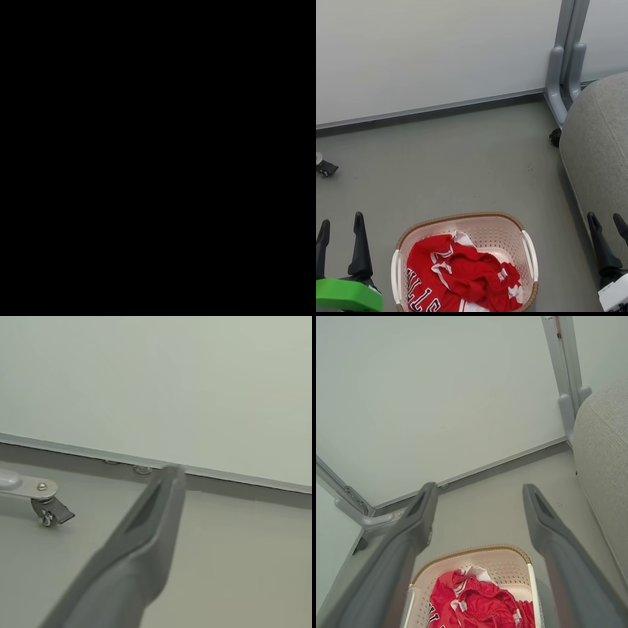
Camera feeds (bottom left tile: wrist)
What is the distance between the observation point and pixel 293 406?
730 millimetres

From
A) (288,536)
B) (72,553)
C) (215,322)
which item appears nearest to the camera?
(215,322)

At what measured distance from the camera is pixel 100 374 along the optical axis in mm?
737

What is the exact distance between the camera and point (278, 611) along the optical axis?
0.678m

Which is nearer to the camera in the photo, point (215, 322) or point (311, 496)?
point (215, 322)

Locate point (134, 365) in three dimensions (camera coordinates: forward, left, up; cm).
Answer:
(71.8, 3.5, 18.1)

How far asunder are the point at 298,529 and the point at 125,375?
465 mm

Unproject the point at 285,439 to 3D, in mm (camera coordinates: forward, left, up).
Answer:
(774, -251, 63)

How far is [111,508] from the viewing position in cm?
82.8

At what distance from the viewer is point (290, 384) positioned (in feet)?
2.317

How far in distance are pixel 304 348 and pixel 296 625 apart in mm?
470

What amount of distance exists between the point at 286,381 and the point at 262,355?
6.7cm

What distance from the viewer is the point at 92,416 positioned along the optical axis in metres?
0.789

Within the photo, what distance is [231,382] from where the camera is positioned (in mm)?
718

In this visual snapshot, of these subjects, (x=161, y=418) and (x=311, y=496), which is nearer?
(x=161, y=418)

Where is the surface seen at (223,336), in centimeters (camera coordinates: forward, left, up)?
(67.0, -11.1, 22.5)

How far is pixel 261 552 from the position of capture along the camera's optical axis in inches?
30.67

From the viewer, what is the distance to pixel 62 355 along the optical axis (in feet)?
2.378

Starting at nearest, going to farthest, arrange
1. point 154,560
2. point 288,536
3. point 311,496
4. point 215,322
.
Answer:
point 154,560 < point 215,322 < point 288,536 < point 311,496

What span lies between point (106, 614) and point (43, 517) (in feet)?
2.324

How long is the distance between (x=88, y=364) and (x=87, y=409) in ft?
0.286

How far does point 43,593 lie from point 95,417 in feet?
1.014
